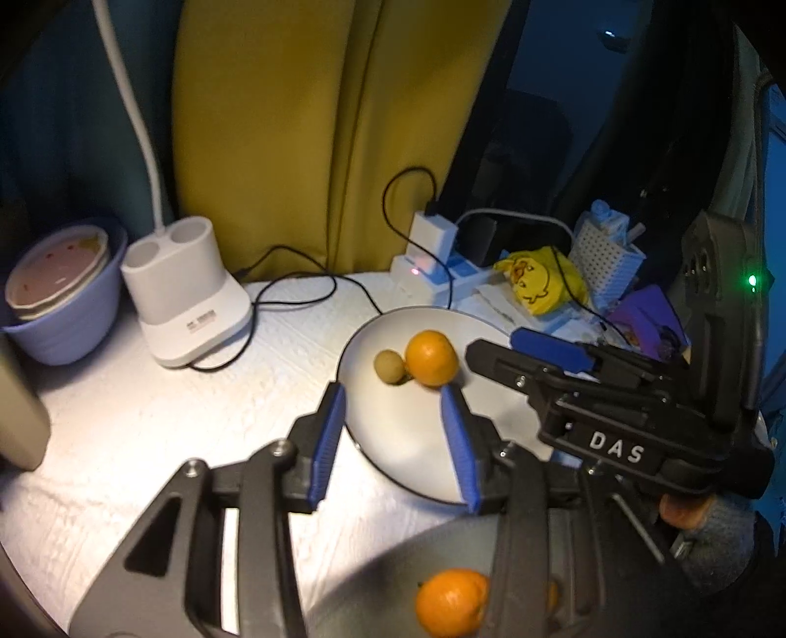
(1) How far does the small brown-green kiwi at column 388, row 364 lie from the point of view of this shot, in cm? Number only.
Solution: 22.0
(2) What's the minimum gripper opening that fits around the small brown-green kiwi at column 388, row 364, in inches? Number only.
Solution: 0.9
